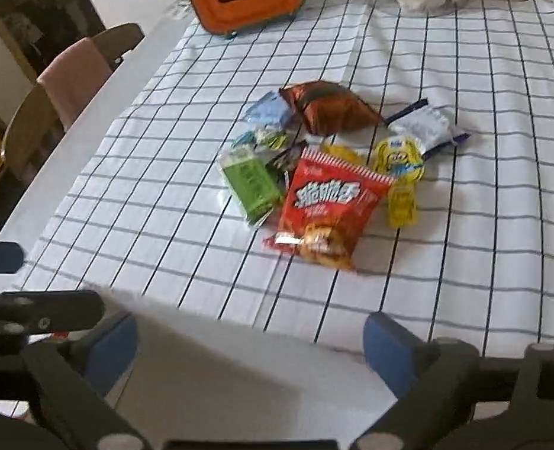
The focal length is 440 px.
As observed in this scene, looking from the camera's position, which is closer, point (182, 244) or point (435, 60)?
point (182, 244)

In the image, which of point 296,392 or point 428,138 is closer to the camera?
point 296,392

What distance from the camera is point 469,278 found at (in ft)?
1.174

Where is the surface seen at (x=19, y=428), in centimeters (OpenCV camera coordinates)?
(-3.9, 3.1, 5.4)

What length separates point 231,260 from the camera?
1.444ft

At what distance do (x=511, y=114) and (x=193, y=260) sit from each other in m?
0.399

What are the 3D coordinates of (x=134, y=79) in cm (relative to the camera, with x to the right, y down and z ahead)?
(-25.3, -26.0, 73.0)

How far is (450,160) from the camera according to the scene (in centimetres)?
44.0

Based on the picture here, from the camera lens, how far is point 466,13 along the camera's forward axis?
0.600 meters

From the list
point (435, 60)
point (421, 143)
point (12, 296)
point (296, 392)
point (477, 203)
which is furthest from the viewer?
point (435, 60)

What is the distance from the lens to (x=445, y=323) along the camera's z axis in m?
0.341

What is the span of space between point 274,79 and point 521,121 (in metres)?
0.345

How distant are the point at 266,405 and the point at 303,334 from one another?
0.232 feet

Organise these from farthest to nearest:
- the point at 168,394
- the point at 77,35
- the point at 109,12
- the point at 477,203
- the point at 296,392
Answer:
the point at 77,35 → the point at 109,12 → the point at 477,203 → the point at 168,394 → the point at 296,392

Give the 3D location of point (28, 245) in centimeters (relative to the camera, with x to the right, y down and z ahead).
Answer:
(-34.5, 3.0, 54.4)

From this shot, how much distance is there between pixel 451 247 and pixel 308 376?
185mm

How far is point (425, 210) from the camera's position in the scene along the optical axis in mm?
413

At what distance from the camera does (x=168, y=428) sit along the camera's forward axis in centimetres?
34.5

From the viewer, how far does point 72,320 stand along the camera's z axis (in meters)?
0.166

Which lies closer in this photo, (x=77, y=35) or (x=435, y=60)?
(x=435, y=60)

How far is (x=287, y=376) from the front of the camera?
30.6cm

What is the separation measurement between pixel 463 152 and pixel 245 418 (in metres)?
0.343

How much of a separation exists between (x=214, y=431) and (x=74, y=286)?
25.3 cm
